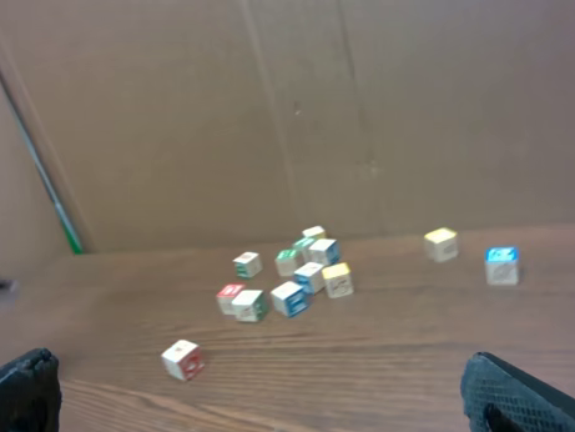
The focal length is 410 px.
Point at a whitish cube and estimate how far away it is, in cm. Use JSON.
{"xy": [439, 239], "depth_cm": 52.3}
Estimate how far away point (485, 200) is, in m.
0.56
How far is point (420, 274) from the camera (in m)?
0.51
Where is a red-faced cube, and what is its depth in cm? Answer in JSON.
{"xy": [183, 363], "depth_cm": 43.6}
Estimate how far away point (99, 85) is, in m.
0.80
